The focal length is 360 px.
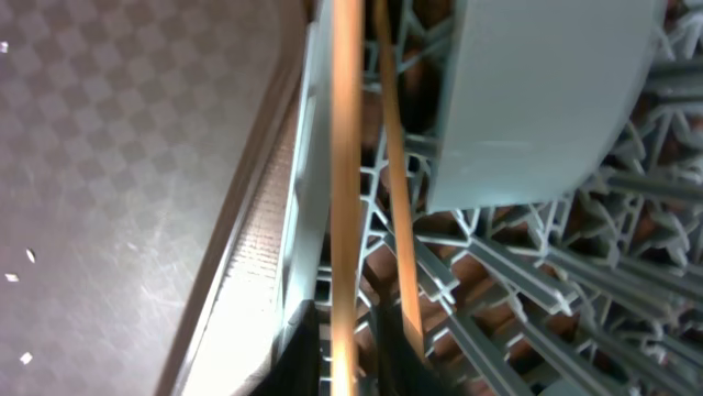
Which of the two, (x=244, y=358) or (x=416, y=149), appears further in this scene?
(x=244, y=358)

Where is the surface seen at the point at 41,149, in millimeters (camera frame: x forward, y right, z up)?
(191, -166, 25)

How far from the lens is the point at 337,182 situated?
0.081 m

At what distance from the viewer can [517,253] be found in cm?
22.7

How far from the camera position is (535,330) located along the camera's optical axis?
229 mm

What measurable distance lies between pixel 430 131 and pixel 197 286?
0.166 m

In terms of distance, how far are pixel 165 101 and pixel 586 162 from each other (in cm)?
19.7

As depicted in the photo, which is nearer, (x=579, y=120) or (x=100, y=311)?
(x=579, y=120)

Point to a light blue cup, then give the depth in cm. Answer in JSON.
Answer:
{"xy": [539, 99], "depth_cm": 9.4}

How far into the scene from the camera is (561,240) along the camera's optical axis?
0.740 ft

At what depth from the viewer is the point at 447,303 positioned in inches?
9.01

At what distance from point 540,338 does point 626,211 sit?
9.8 centimetres

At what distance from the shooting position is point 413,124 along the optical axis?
207mm

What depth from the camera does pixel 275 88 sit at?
0.196 meters

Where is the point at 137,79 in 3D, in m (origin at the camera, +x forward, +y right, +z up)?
(0.190, -0.113, 0.062)

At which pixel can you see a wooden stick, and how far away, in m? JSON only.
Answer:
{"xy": [343, 143], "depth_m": 0.079}

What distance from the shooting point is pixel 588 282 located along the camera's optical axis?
0.193 m

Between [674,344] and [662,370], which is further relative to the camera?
[674,344]

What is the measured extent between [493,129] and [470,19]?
3.0 centimetres
